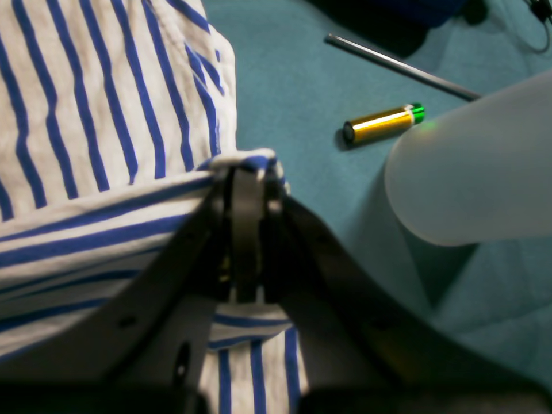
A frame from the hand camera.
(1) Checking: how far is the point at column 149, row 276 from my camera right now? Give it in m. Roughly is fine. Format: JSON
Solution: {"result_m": 0.07}
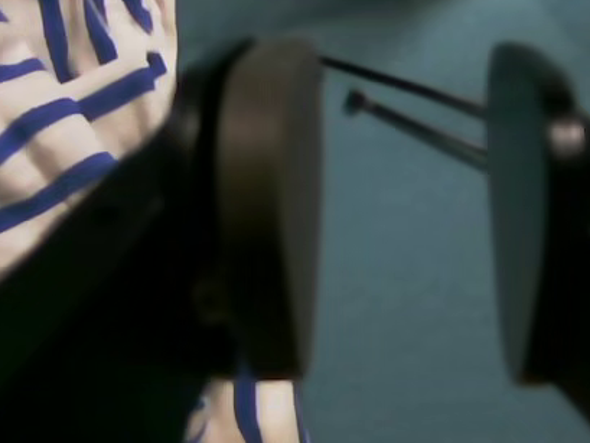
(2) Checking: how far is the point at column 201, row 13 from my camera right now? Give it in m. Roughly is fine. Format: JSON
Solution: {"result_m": 0.23}
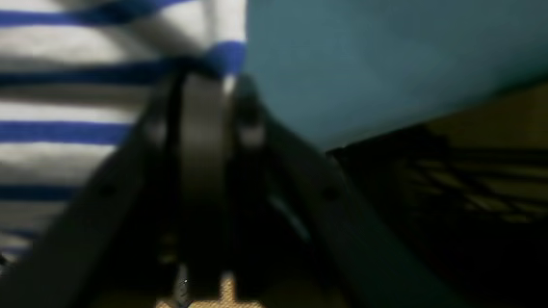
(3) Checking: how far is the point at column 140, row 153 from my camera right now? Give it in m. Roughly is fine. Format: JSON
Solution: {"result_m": 0.09}
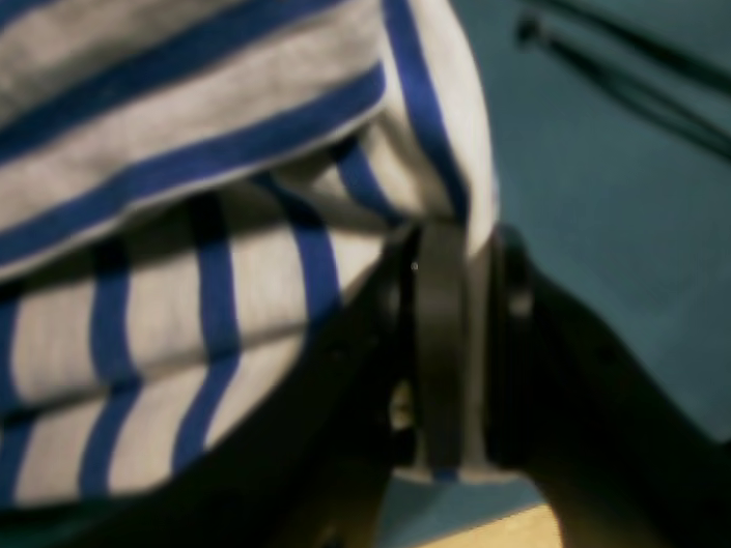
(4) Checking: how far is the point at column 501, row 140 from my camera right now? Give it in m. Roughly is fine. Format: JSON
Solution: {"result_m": 0.14}
